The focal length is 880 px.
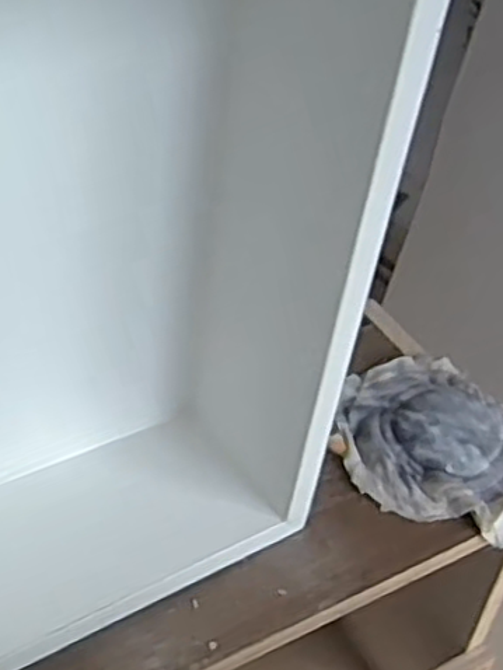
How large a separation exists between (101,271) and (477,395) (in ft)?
1.060

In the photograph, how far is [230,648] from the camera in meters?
0.534

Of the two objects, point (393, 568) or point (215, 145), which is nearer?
point (215, 145)

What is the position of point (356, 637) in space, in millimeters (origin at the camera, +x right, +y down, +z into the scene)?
(123, 351, 990)

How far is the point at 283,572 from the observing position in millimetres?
583

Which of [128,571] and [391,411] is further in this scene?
[391,411]

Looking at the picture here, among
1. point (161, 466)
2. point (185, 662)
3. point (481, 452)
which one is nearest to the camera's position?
point (185, 662)

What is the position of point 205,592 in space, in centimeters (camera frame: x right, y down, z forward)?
(-3.1, 16.9, 56.3)

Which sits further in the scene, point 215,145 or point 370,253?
point 215,145

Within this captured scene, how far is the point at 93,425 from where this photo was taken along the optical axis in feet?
1.846

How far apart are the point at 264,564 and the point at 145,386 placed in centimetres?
14.6

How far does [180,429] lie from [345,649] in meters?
0.526

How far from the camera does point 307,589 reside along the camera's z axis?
0.573 metres

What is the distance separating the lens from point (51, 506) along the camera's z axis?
54.8 centimetres

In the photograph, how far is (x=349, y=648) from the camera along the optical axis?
0.990 meters

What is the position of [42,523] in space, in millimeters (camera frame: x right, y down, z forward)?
(-133, 119, 543)

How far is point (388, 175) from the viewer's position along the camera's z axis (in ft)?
1.422

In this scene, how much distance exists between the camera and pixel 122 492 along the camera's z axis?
0.566m

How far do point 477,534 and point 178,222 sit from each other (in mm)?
300

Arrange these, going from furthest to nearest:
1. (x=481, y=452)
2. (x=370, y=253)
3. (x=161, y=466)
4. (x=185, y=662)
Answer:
(x=481, y=452) > (x=161, y=466) > (x=185, y=662) > (x=370, y=253)

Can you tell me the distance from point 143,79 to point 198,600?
0.318 metres

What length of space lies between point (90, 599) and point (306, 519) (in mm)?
157

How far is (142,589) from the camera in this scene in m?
0.552
